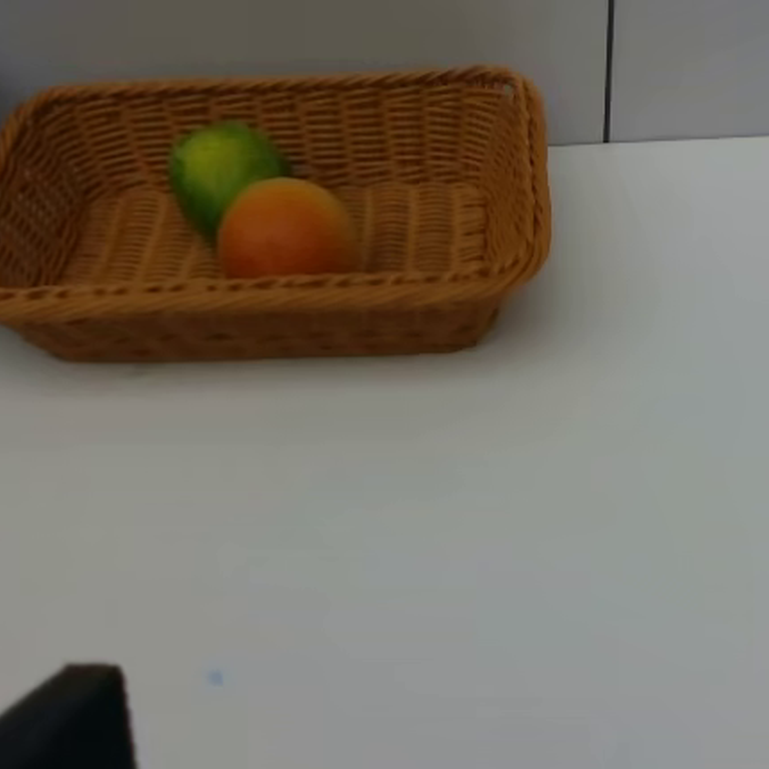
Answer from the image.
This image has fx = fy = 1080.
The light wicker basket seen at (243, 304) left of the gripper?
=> yes
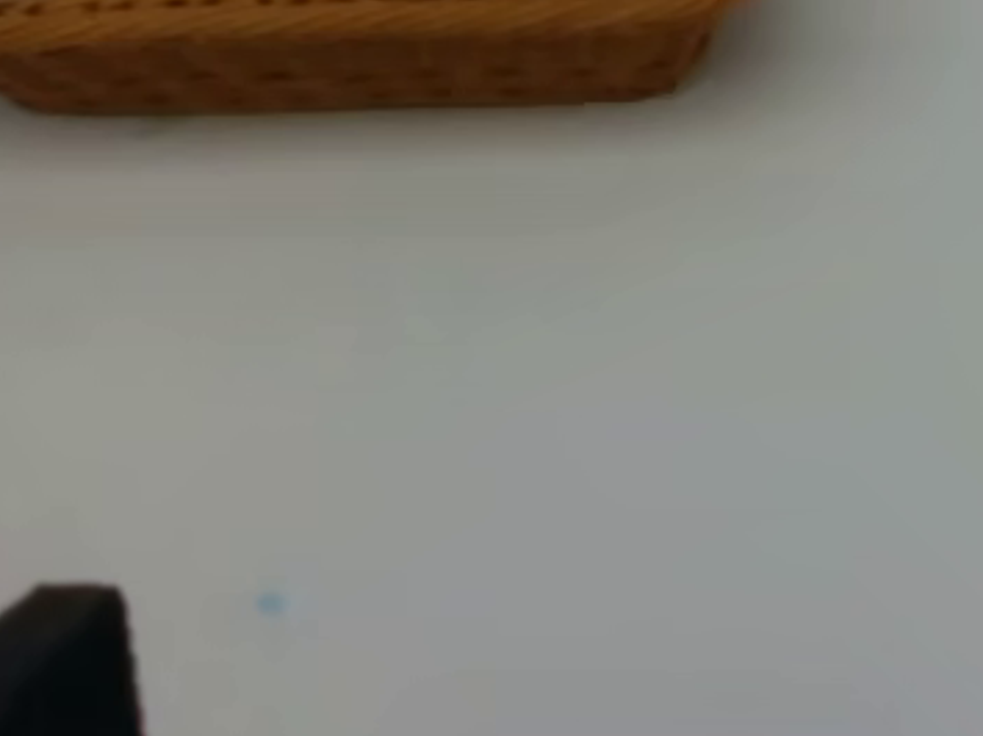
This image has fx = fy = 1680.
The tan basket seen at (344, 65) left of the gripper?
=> yes
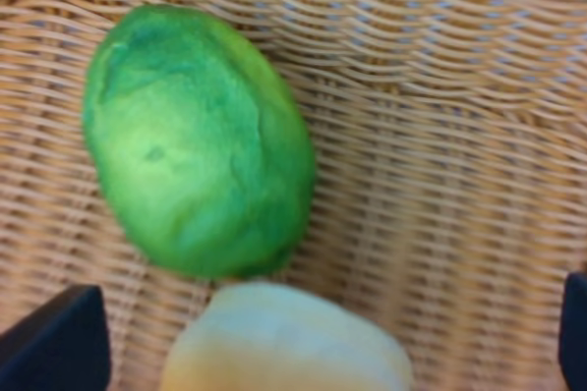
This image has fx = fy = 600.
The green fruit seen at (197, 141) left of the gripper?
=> yes
